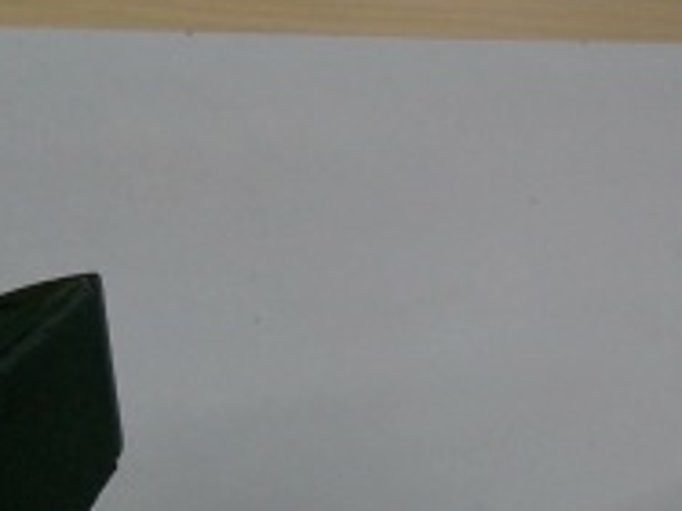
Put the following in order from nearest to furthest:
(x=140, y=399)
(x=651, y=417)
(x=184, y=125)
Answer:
1. (x=140, y=399)
2. (x=651, y=417)
3. (x=184, y=125)

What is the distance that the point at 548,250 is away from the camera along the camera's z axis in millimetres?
300

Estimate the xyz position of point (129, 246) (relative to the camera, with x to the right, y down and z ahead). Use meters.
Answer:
(-0.068, -0.003, 0.269)

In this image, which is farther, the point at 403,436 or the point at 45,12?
the point at 45,12

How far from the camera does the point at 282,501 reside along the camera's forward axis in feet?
0.713

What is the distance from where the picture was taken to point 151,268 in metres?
0.264

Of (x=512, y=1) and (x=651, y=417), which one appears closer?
(x=651, y=417)

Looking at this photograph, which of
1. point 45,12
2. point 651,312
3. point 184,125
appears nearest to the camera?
point 651,312

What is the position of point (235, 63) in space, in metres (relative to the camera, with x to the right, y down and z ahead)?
(-0.043, -0.079, 0.342)

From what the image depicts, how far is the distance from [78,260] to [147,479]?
79 mm

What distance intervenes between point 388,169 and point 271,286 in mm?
77

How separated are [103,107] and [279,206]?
77 millimetres

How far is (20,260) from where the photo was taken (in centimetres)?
25.8

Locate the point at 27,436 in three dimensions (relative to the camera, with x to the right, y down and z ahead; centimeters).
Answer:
(-2.8, 1.6, 7.4)

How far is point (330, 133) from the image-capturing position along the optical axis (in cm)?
32.3

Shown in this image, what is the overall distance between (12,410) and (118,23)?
333 mm

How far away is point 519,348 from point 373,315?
0.051 meters

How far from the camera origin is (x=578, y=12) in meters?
0.460

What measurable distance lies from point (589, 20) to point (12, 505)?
1.474ft

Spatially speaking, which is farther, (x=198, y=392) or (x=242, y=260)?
(x=242, y=260)

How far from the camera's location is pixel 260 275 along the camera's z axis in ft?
0.883

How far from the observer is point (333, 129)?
32.5 centimetres

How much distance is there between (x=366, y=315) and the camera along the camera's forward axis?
0.870 ft
